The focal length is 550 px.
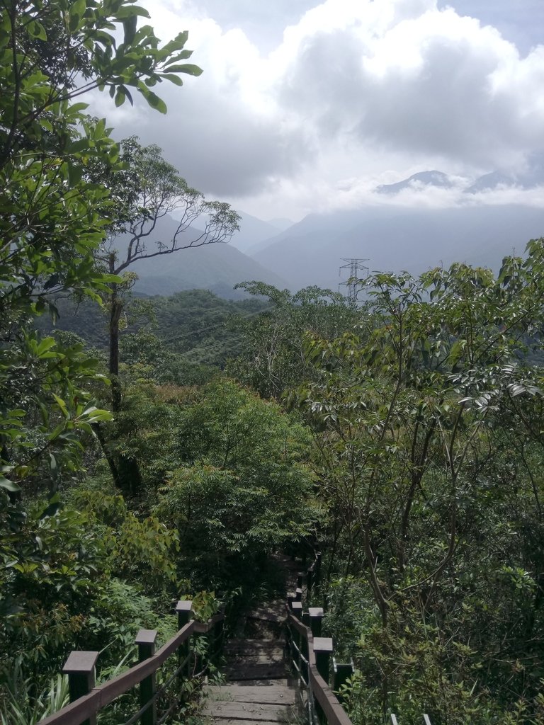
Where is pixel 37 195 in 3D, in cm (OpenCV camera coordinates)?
(-108, -77, 253)

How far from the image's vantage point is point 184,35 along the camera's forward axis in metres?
2.23

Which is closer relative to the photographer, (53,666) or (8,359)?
(8,359)

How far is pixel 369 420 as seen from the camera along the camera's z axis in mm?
4246

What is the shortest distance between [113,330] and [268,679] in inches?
368

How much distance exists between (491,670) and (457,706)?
168cm

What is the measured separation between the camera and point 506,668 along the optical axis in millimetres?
4098

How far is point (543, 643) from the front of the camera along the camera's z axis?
13.7 feet

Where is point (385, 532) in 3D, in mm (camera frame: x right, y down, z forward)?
(1257, 1876, 6062)

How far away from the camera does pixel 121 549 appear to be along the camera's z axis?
16.9 ft

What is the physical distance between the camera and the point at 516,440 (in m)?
5.23

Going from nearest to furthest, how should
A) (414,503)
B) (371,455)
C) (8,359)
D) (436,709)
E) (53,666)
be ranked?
(8,359) → (436,709) → (53,666) → (371,455) → (414,503)

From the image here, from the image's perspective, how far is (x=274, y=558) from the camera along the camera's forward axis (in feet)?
36.2

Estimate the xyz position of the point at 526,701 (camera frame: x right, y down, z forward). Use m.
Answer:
(1.47, 1.96, 3.16)

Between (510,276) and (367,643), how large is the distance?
9.97ft

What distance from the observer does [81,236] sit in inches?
98.2

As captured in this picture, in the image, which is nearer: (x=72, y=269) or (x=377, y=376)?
(x=72, y=269)

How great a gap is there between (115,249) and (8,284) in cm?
1241

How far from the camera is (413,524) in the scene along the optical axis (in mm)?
5434

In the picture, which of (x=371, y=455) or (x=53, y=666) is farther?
(x=371, y=455)

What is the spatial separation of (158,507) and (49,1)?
6.58m

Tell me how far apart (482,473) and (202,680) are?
3201mm

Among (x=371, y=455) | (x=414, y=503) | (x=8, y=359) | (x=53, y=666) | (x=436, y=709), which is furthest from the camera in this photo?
(x=414, y=503)
